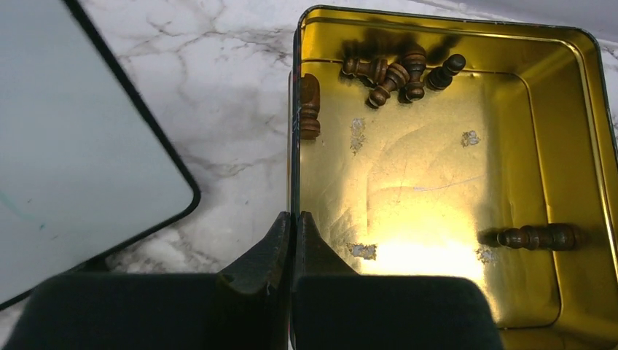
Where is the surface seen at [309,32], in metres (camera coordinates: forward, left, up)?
(0.175, 0.001, 0.082)

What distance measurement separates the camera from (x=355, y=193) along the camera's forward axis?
7.59 inches

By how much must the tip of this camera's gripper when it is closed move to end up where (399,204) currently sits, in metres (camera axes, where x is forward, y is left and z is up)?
(0.046, -0.061, 0.003)

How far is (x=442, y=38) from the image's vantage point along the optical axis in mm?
185

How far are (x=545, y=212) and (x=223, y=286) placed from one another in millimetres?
227

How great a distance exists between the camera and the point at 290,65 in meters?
0.29

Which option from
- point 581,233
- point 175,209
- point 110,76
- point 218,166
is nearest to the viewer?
point 110,76

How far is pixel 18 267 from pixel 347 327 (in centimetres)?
24.8

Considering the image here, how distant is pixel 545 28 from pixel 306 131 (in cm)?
14.9

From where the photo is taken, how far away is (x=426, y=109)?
0.21m

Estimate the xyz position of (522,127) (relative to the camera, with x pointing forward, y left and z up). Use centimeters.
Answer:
(20.8, -14.0, 3.4)

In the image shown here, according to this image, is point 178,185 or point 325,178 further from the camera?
point 178,185

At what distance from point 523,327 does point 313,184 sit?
15.5 cm

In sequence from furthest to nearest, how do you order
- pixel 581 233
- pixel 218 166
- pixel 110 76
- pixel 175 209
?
pixel 218 166 → pixel 175 209 → pixel 581 233 → pixel 110 76

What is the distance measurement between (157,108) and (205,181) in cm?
7.4

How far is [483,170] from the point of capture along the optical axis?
20.3 centimetres

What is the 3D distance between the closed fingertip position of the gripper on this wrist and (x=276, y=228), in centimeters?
3.2

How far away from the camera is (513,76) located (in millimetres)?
214

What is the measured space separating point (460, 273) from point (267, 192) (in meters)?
0.16

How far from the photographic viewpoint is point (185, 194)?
223mm

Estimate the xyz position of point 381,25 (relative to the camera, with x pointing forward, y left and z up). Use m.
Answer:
(0.175, -0.039, 0.086)

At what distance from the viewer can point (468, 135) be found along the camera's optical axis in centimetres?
20.7

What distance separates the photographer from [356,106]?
0.662 feet

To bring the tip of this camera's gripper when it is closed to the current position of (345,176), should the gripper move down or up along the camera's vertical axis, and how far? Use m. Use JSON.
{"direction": "up", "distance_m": 0.020}

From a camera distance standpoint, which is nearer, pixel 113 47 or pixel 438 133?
pixel 438 133

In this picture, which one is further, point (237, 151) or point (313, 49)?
point (237, 151)

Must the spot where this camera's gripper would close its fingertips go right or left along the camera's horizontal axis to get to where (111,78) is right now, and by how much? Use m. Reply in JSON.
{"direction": "left", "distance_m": 0.092}
